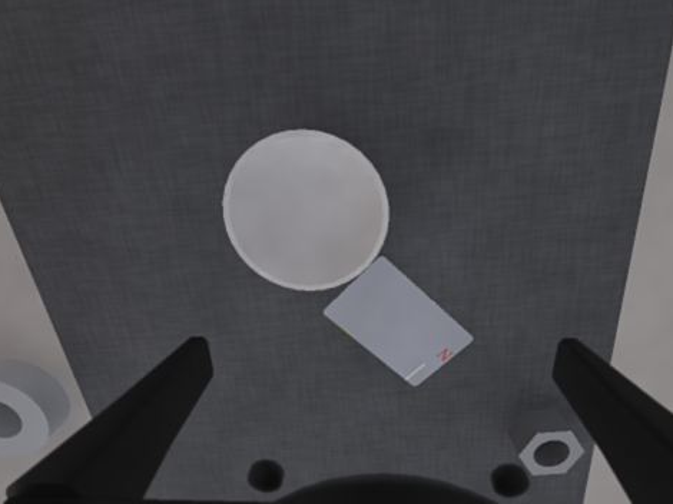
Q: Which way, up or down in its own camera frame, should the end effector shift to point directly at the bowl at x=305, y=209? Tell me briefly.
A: Looks like up.
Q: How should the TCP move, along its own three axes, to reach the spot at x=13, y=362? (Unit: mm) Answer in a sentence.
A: The spot at x=13, y=362 is 239 mm left, 87 mm down and 98 mm forward.
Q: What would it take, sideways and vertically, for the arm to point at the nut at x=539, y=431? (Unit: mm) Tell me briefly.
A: Roughly 109 mm right and 129 mm down.
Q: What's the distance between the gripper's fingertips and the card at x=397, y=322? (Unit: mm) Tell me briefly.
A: About 124 mm from the card at x=397, y=322.
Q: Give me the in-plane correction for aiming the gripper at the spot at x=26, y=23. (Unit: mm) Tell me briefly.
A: About 171 mm left and 109 mm up.
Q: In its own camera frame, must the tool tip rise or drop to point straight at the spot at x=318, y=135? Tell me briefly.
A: Looks like up.
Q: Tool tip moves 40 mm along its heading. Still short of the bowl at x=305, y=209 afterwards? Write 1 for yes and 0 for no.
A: 1
